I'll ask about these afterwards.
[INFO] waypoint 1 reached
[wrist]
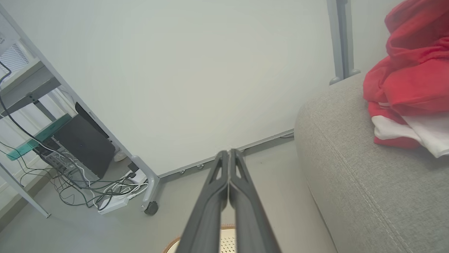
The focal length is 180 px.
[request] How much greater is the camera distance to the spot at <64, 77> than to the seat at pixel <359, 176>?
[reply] Around 454 millimetres deeper.
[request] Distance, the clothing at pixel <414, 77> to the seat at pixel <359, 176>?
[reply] The distance is about 139 millimetres.
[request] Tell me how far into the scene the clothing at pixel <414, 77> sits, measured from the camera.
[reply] Looks like 202 millimetres.
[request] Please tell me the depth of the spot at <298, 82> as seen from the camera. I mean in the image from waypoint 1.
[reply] Roughly 715 millimetres.
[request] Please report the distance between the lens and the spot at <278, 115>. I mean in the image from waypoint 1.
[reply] It's roughly 785 millimetres from the lens.
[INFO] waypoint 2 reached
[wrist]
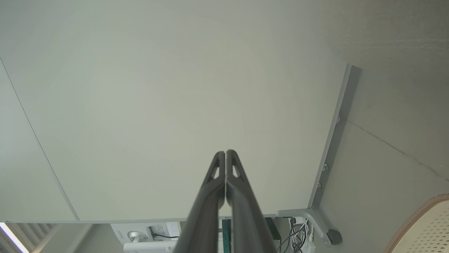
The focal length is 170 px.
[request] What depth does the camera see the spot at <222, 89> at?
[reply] Approximately 615 millimetres.
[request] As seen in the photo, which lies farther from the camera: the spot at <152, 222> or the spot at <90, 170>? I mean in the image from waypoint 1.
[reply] The spot at <90, 170> is further away.
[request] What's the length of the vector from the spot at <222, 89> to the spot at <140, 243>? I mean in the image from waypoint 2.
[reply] I get 1177 millimetres.
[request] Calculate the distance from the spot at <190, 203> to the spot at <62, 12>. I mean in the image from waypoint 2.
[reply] They're about 825 millimetres apart.
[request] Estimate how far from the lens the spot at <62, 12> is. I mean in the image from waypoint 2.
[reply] 478 millimetres or so.
